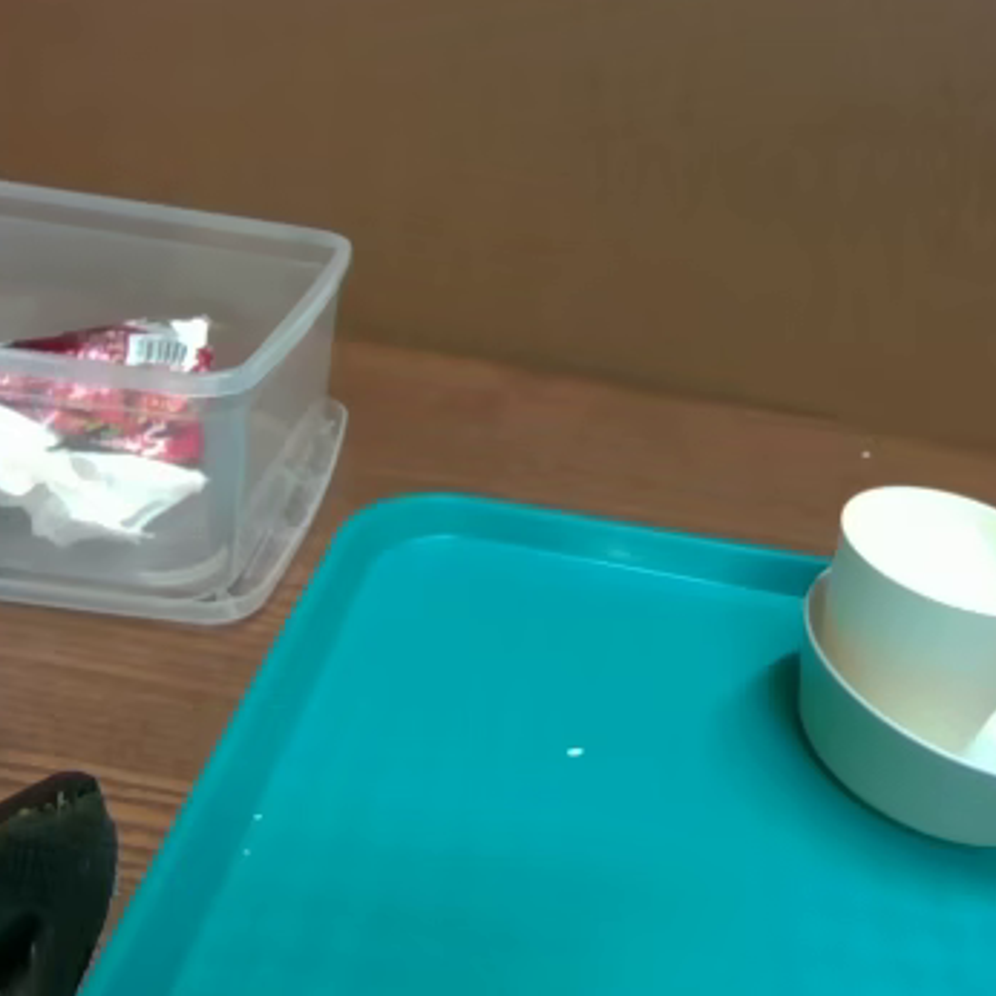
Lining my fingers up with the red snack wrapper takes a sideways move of 16 centimeters left.
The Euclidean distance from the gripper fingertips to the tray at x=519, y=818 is 22 centimeters.
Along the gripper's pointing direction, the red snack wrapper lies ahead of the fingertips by 23 centimeters.
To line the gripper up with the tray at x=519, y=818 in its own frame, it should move 1 centimeter left and 15 centimeters down.
